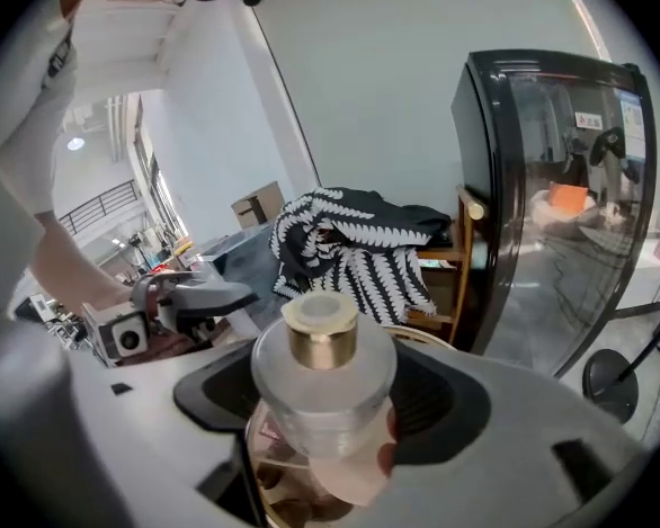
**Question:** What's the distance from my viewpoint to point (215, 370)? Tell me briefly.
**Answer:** About 0.059 m from the camera.

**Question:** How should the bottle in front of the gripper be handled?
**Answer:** Gently, keeping it upright

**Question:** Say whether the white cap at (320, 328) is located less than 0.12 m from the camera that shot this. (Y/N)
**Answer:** Y

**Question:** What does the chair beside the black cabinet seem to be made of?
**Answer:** Wood

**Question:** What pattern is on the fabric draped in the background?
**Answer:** Black and white leaf-like stripes

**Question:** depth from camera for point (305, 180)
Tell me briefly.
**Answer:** Depth: 0.951 m.

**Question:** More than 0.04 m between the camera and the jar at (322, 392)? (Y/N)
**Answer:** Y

